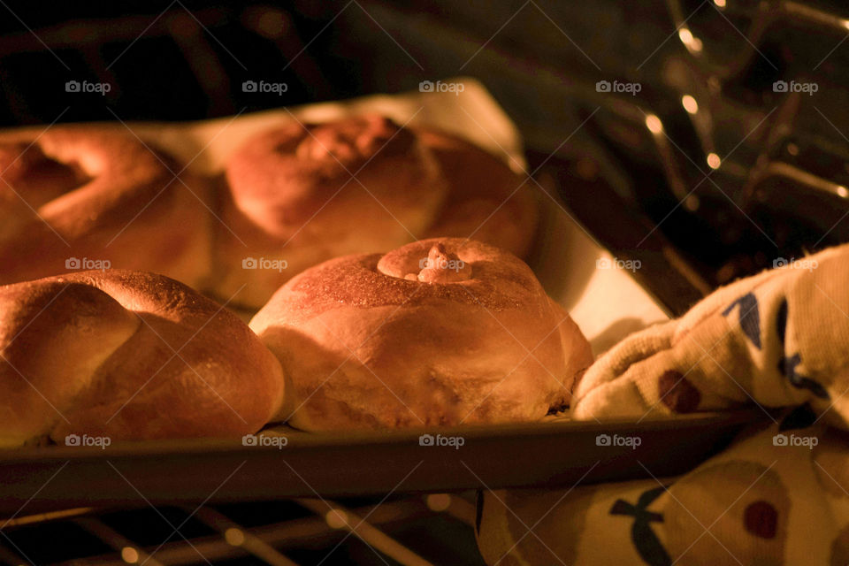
### the camera and the round bread roll @ 420,339 less than 17 centimeters apart? Yes or no?
No

### Estimate the distance that separates the spot at pixel 301,463 and the round bread roll @ 420,339.
7.5 centimeters

### what depth is the spot at pixel 828,416 at
32.7 centimeters

### I want to know how far the spot at pixel 846,294 is from the spot at pixel 828,416.
4.0 centimeters

### Depth of the spot at pixel 309,369 from the viewer?
37.7 centimeters

### How far into the scene is the spot at pixel 846,294, counting from the camera?
31.0 centimeters

### Range to the spot at pixel 301,463?
31.2 centimeters

